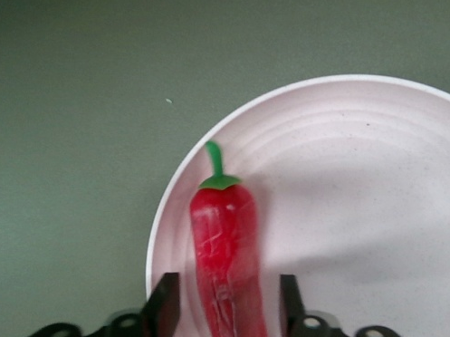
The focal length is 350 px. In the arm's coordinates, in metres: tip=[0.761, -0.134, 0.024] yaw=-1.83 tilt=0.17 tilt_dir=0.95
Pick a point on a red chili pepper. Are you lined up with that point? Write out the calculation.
Red chili pepper: at (226, 250)
Spot straight below the gripper: (228, 292)
Offset right in the picture ≈ 0.000 m
Offset up in the picture ≈ 0.021 m
Picture right, in the arm's axes = (cos(yaw), sin(yaw)) = (cos(-1.83), sin(-1.83)) = (-0.256, -0.967)
Picture up, in the arm's axes = (-sin(yaw), cos(yaw)) = (0.967, -0.256)
Move = offset right × picture right + offset up × picture up = 0.000 × (-0.256, -0.967) + 0.021 × (0.967, -0.256) = (0.020, -0.005) m
Target = tip + move = (0.761, -0.134) + (0.020, -0.005) = (0.781, -0.139) m
Distance to move = √(0.020² + (-0.005)²) = 0.021 m
Lined up (within 0.02 m)? 0.021 ≥ 0.02, so no
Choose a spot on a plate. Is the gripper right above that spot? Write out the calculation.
Plate: at (393, 211)
Spot straight below the gripper: (228, 292)
Offset right in the picture ≈ 0.079 m
Offset up in the picture ≈ 0.034 m
Picture right, in the arm's axes = (cos(yaw), sin(yaw)) = (cos(-1.83), sin(-1.83)) = (-0.256, -0.967)
Picture up, in the arm's axes = (-sin(yaw), cos(yaw)) = (0.967, -0.256)
Move = offset right × picture right + offset up × picture up = 0.079 × (-0.256, -0.967) + 0.034 × (0.967, -0.256) = (0.013, -0.085) m
Target = tip + move = (0.761, -0.134) + (0.013, -0.085) = (0.774, -0.219) m
Distance to move = √(0.013² + (-0.085)²) = 0.086 m
Lined up (within 0.02 m)? 0.086 ≥ 0.02, so no
